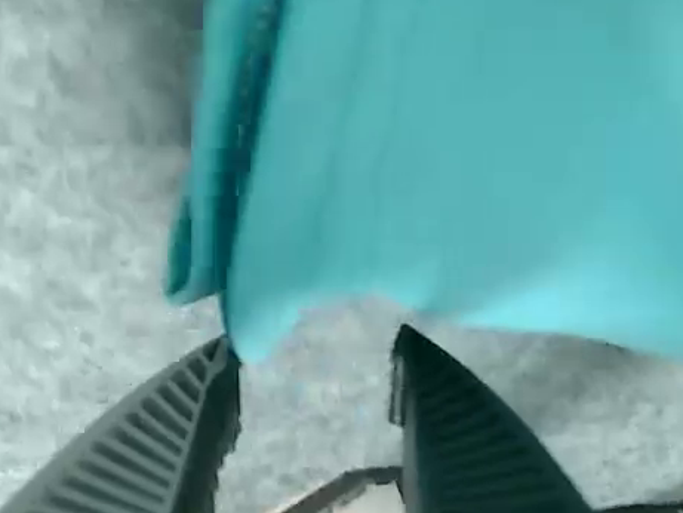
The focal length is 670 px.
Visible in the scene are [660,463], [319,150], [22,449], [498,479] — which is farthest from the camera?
[660,463]

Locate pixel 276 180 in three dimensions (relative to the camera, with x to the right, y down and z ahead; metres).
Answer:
(-0.012, -0.014, 0.120)

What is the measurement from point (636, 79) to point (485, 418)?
72 mm

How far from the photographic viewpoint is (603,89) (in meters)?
0.130

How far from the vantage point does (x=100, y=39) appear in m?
0.098

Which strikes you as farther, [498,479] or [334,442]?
[334,442]

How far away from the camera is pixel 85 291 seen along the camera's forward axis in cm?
13.3

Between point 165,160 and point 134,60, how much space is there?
2.0 centimetres

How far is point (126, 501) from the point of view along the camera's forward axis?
3.32 inches

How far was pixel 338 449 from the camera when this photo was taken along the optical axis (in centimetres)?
20.3

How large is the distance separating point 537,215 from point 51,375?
113 mm

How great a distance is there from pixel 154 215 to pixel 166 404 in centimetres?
3.7

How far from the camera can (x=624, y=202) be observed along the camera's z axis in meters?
0.149

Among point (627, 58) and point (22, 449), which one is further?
point (22, 449)

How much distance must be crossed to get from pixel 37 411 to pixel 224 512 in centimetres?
8.2

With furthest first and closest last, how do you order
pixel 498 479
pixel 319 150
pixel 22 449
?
pixel 22 449 → pixel 319 150 → pixel 498 479

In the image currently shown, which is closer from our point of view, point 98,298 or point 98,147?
point 98,147

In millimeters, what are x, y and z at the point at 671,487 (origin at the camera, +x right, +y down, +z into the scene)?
(142, 99, 301)

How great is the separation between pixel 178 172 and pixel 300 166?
22mm

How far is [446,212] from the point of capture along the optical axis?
0.141 m

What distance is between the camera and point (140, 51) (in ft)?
0.330

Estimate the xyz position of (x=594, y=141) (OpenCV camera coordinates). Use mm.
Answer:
(50, -23, 138)

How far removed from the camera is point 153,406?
0.103 m
